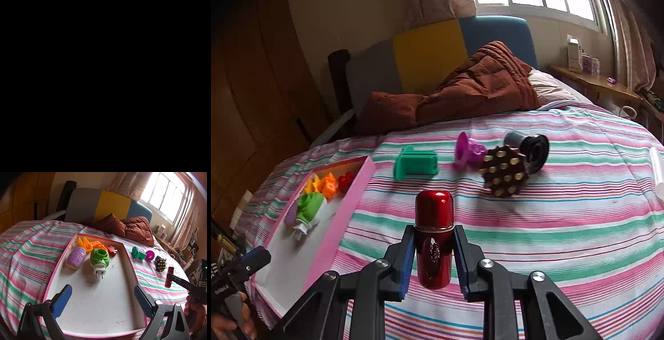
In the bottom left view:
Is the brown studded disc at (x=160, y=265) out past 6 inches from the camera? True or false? true
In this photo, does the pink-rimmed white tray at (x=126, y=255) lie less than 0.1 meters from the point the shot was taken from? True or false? false
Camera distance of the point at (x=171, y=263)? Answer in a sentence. From where the picture was taken, the point at (x=171, y=263) is about 476 millimeters away.
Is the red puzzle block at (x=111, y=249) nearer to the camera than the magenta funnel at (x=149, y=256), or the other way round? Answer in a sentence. Weighing the magenta funnel at (x=149, y=256) against the red puzzle block at (x=111, y=249) for camera distance, the nearer is the red puzzle block.
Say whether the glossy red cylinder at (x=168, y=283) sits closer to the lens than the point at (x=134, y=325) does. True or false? false
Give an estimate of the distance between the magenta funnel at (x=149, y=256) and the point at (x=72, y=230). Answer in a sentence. In the real scene, the magenta funnel at (x=149, y=256) and the point at (x=72, y=230) are separated by 406 millimeters, point to point.
